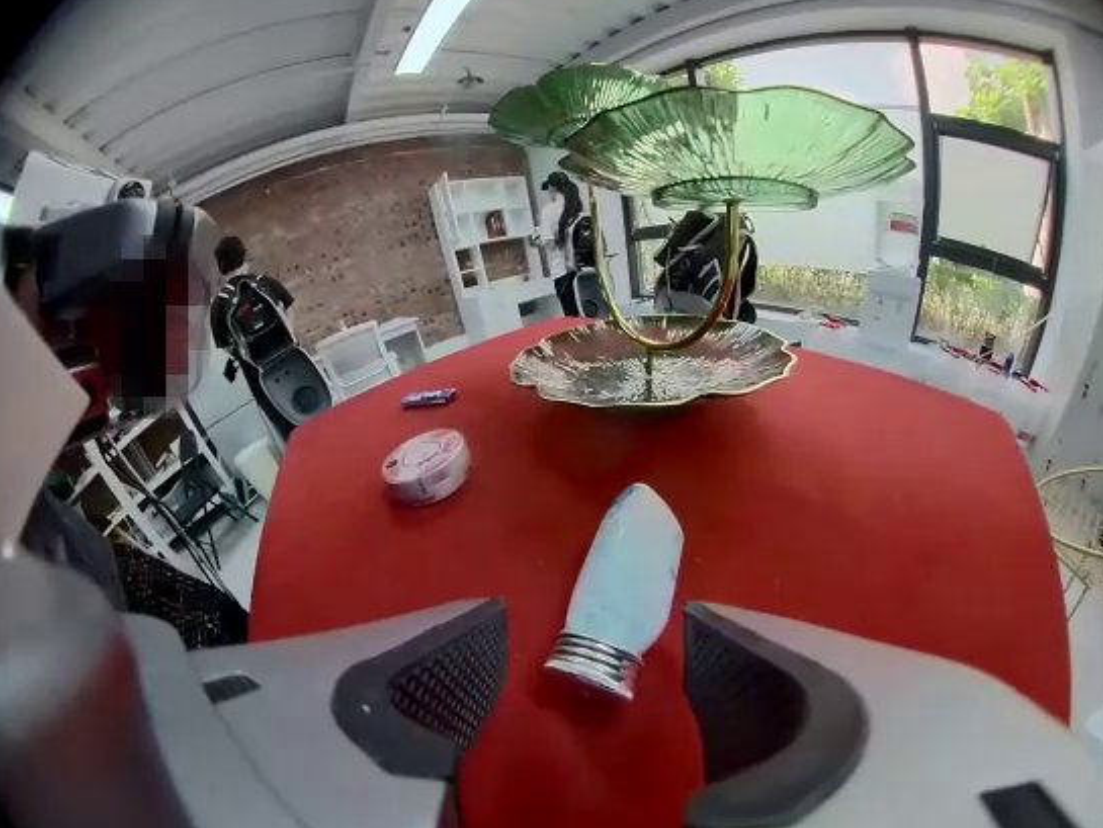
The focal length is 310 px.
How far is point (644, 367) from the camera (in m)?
0.311
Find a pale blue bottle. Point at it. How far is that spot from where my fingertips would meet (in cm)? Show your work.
Where the fingertips would meet: at (574, 596), depth ≈ 10.7 cm
Pale blue bottle: at (626, 557), depth ≈ 11.3 cm
Forward = object depth - fingertip depth = 11.3 - 10.7 = 0.6 cm
Right of the fingertips ≈ 2.0 cm
Down from the fingertips ≈ -1.3 cm
Straight-line distance = sqrt(forward^2 + right^2 + down^2) = sqrt(0.6^2 + 2.0^2 + (-1.3)^2) = 2.5 cm
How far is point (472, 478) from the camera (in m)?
0.222
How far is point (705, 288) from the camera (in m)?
0.760
